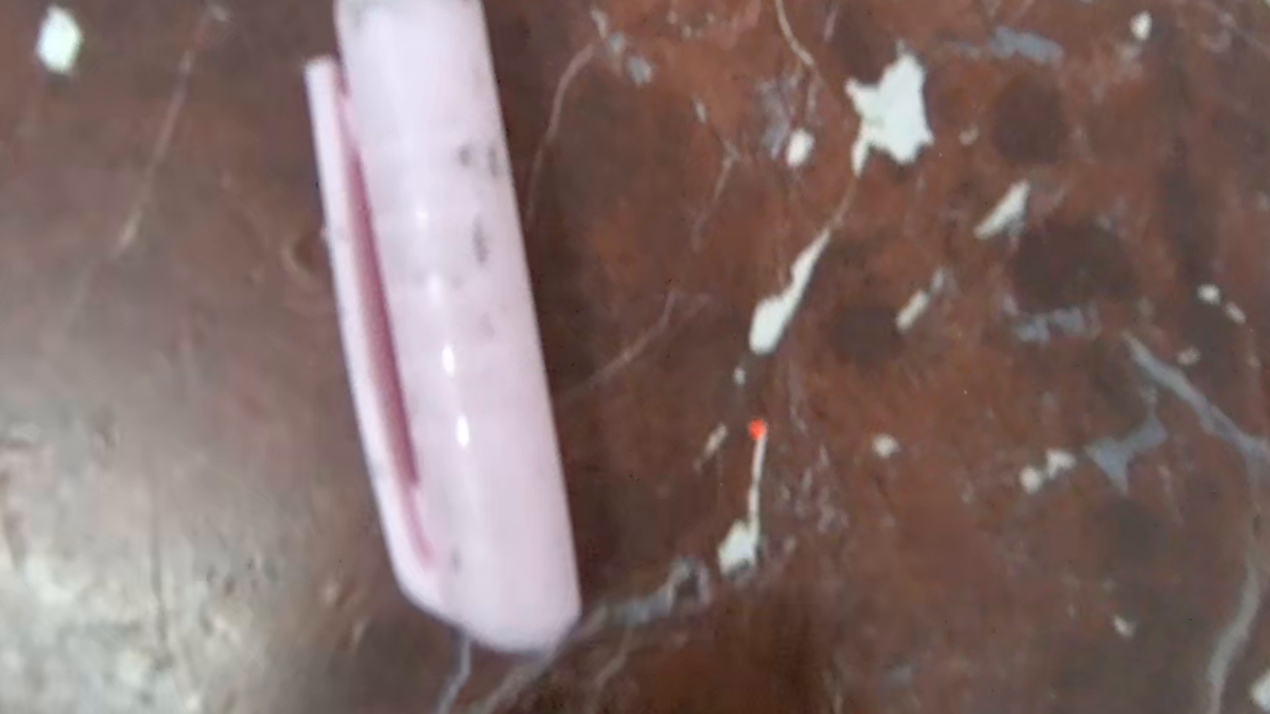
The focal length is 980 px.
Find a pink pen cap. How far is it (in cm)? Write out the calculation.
Pixel: (432, 286)
Endpoints: (342, 331), (531, 299)
Size in the image = sqrt((531 - 342)**2 + (331 - 299)**2) = 192 px
Actual size ~ 1.9 cm
Depth = focal length * actual size / size in the image = 980 * 1.9 / 192 = 9.7 cm
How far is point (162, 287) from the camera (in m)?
0.094
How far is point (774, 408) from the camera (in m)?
0.104
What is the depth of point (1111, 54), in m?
0.111
